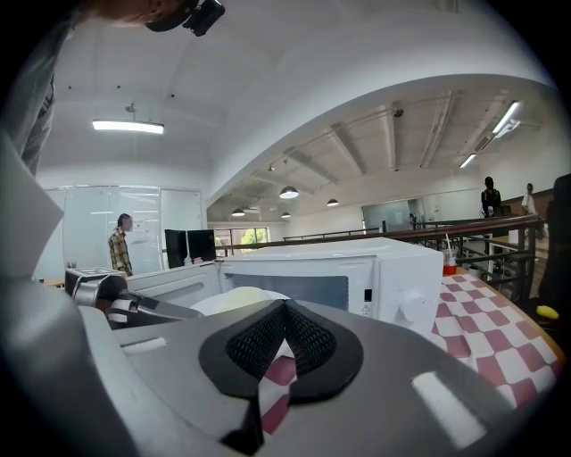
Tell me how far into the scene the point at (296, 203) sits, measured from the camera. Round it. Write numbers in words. Five hundred fifty-seven centimetres
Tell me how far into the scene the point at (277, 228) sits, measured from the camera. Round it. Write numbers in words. Five hundred forty-nine centimetres
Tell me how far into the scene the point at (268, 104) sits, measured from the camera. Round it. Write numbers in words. One hundred fifty-four centimetres
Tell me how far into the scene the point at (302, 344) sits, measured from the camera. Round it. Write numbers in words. Eight centimetres
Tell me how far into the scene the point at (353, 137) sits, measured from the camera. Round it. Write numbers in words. Three hundred eight centimetres
